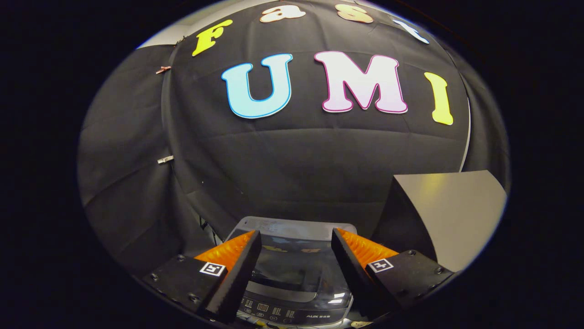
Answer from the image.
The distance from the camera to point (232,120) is 58.1 centimetres.
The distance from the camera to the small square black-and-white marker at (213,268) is 6.1 centimetres.
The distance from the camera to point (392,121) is 47.0 centimetres.
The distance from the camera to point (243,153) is 64.1 centimetres.
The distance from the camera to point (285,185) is 67.6 centimetres.
